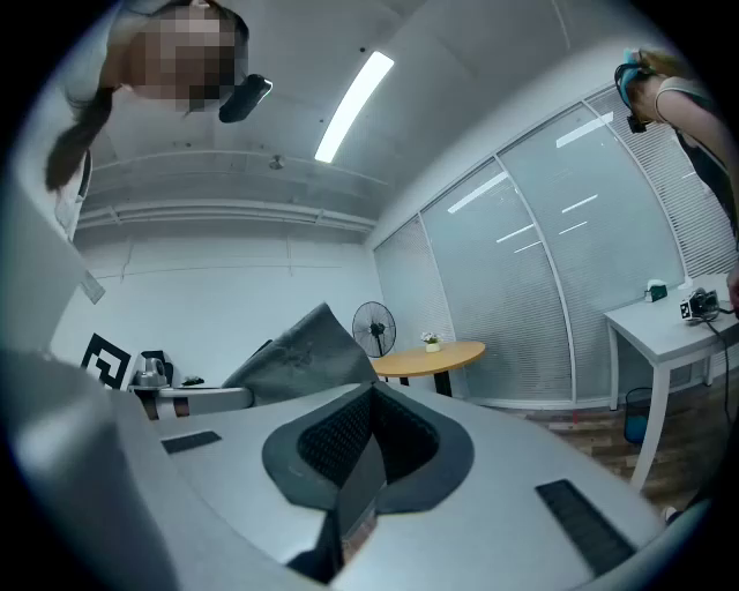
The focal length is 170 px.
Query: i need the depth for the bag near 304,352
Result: 0.21 meters.
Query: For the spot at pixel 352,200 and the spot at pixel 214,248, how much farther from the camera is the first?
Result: 1.06 meters.
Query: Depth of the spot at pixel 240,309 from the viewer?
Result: 1.88 meters.
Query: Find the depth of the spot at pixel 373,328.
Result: 2.44 meters.
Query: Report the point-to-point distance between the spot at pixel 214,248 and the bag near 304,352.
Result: 2.74 meters.
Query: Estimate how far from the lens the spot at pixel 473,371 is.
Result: 1.61 meters.
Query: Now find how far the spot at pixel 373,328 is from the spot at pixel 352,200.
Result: 2.28 meters.
